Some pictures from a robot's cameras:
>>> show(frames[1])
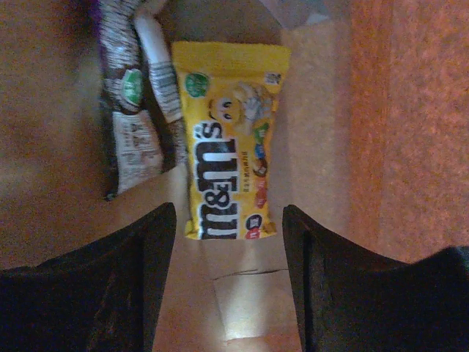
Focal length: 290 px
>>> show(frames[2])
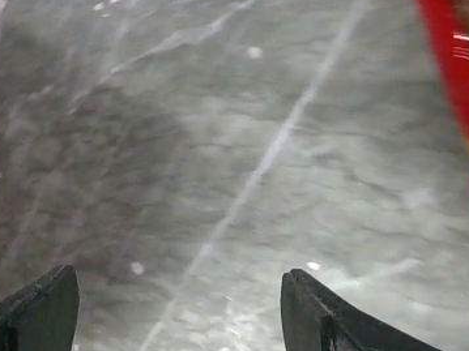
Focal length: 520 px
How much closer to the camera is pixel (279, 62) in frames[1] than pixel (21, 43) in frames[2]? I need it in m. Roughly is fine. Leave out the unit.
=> 0.14
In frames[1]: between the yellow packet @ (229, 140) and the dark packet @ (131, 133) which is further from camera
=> yellow packet
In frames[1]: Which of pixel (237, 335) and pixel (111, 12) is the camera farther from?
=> pixel (237, 335)
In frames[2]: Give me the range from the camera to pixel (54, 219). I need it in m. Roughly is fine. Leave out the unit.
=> 0.30
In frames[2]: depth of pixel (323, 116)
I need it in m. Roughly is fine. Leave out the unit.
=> 0.25
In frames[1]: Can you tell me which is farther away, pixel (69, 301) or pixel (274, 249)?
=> pixel (274, 249)
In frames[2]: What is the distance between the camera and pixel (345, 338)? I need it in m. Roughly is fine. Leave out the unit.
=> 0.09
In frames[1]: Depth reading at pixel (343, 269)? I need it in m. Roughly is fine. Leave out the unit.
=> 0.06
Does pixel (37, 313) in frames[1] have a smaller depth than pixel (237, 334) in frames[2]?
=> yep
